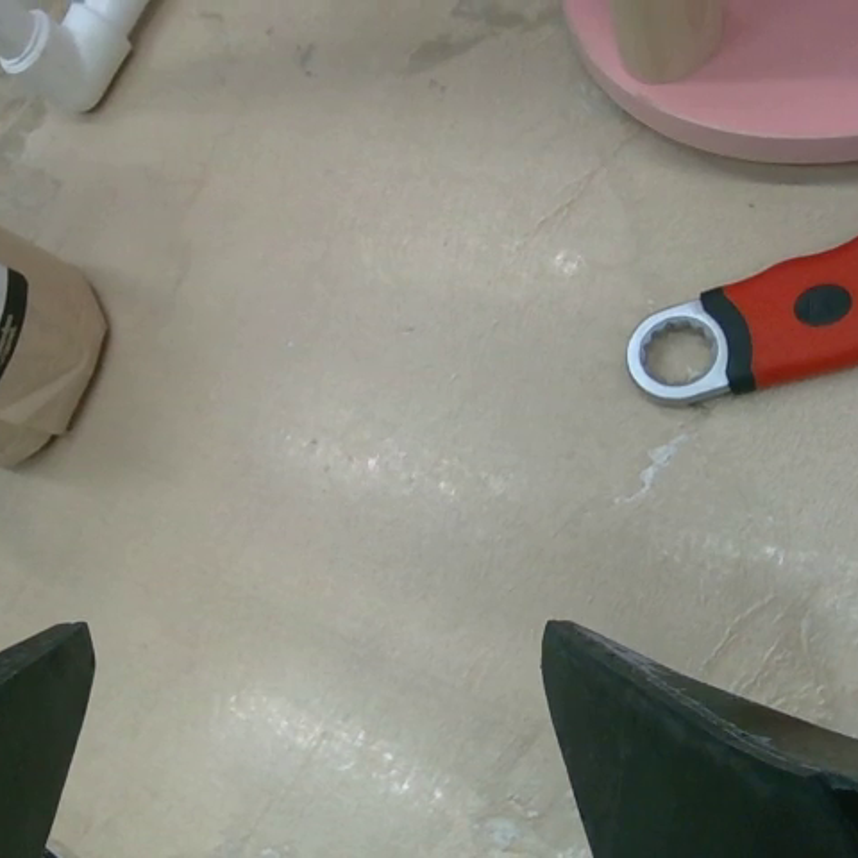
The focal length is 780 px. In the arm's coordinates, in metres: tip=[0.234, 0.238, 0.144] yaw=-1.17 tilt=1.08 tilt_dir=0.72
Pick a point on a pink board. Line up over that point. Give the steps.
Pink board: pixel (842, 79)
Going straight down, the gripper lands at: (513, 634)
Error right in the image ≈ 0.114 m
Error up in the image ≈ 0.149 m
Image right, in the arm's axes = (cos(yaw), sin(yaw)) = (cos(-1.17), sin(-1.17)) = (0.390, -0.921)
Image up, in the arm's axes = (-sin(yaw), cos(yaw)) = (0.921, 0.390)
Move = error right × image right + error up × image up = 0.114 × (0.390, -0.921) + 0.149 × (0.921, 0.390) = (0.182, -0.047) m
Target = tip + move = (0.234, 0.238) + (0.182, -0.047) = (0.416, 0.191) m
Length of the move = √(0.182² + (-0.047)²) = 0.188 m
Lined up already (within 0.02 m)? 0.188 ≥ 0.02, so no
